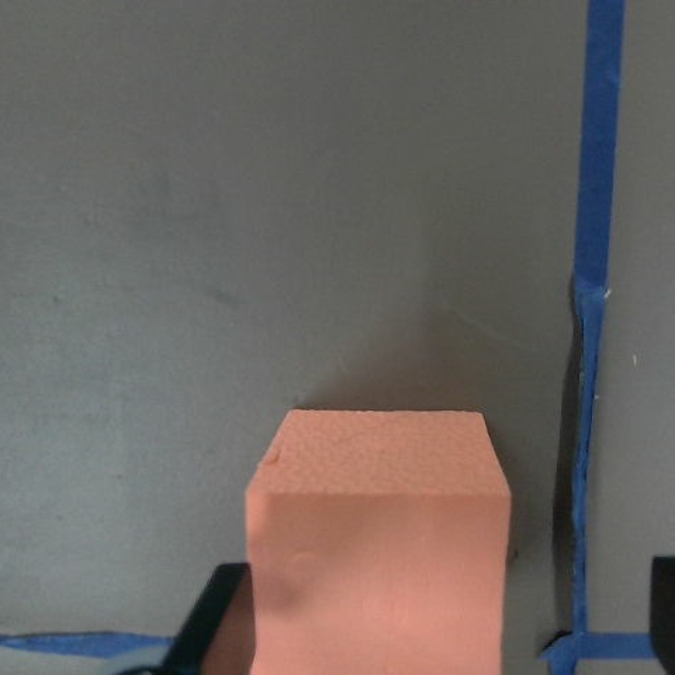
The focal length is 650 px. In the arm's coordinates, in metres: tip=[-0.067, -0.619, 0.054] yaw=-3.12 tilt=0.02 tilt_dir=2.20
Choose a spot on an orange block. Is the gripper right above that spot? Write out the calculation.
Orange block: at (378, 509)
Where the gripper would land: (448, 574)
Offset right in the image: about -0.015 m
Offset up in the image: about 0.024 m
Image right, in the arm's axes = (cos(yaw), sin(yaw)) = (cos(-3.12), sin(-3.12)) = (-1.000, -0.022)
Image up, in the arm's axes = (-sin(yaw), cos(yaw)) = (0.022, -1.000)
Move = offset right * image right + offset up * image up = -0.015 * (-1.000, -0.022) + 0.024 * (0.022, -1.000) = (0.016, -0.024) m
Goal = tip + move = (-0.067, -0.619) + (0.016, -0.024) = (-0.051, -0.643) m
Distance to move = sqrt(0.016^2 + (-0.024)^2) = 0.029 m
Lined up (within 0.02 m)? 0.029 >= 0.02, so no
